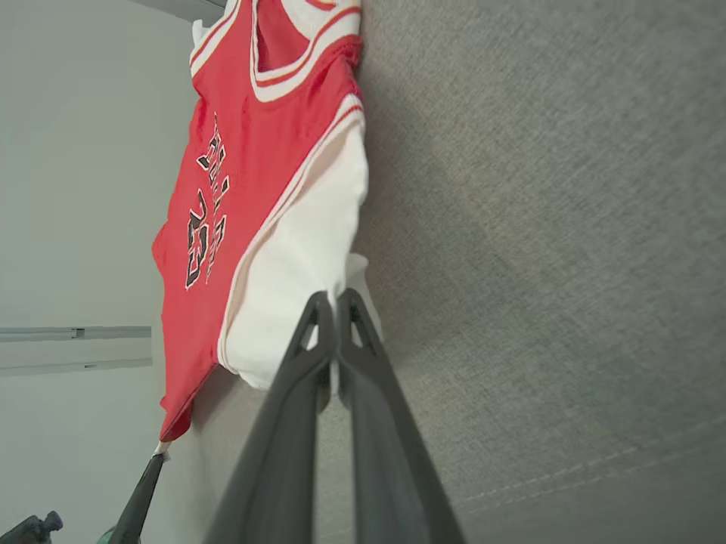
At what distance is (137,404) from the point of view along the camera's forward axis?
1055mm

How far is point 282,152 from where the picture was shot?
0.626 ft

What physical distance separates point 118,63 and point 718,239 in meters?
0.909

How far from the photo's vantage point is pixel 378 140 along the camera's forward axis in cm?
15.8

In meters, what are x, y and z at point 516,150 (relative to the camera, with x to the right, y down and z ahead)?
(0.047, -0.038, 0.121)

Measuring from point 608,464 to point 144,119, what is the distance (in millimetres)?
910

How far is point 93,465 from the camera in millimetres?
929

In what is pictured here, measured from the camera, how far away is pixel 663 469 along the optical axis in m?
0.113

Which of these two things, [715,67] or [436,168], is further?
[436,168]

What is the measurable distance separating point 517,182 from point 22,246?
3.444 feet

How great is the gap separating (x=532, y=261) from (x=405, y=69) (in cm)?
8.6

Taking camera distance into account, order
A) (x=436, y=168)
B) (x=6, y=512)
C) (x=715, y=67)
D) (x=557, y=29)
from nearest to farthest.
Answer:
(x=715, y=67) < (x=557, y=29) < (x=436, y=168) < (x=6, y=512)

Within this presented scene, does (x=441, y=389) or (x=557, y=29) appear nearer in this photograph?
(x=557, y=29)

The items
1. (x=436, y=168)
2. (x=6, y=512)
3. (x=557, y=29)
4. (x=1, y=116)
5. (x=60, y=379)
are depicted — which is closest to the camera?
(x=557, y=29)

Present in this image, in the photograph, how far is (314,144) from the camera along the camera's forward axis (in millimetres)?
167

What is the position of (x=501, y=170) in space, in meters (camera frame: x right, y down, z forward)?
(0.044, -0.033, 0.126)

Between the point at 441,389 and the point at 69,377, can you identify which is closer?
the point at 441,389

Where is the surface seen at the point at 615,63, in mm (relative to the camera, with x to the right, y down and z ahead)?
(65, -54, 101)

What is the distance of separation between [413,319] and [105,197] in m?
0.902

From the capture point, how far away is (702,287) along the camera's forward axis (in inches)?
3.89

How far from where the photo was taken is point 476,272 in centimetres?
13.6

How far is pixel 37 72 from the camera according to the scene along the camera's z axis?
617mm

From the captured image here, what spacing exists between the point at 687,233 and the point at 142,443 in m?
1.271
